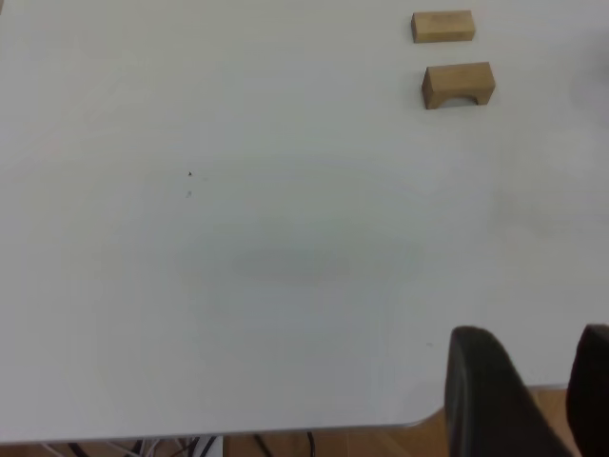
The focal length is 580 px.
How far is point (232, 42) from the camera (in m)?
0.606
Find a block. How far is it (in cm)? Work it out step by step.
Position in the image: (463, 80)
Opposite edges: (422, 88), (494, 82)
Size in the image = √((494 - 422)² + (88 - 82)²) = 72 px
True size ≈ 6.6 cm
Depth = focal length × true size / size in the image = 580 × 6.6 / 72 = 53.2 cm
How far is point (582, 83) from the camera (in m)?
0.581
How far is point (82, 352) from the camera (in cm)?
47.2
